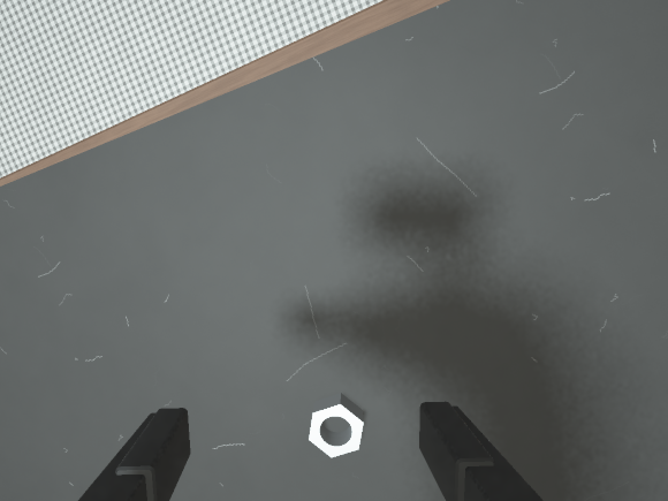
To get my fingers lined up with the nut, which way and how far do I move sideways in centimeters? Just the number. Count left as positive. -2.3
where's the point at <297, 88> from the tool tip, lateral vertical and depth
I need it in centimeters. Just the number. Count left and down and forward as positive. (0.2, -13.1, 15.9)
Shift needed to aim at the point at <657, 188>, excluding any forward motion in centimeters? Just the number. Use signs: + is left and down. (-20.1, -7.1)
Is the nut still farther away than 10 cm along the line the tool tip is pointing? yes
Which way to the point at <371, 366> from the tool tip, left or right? right
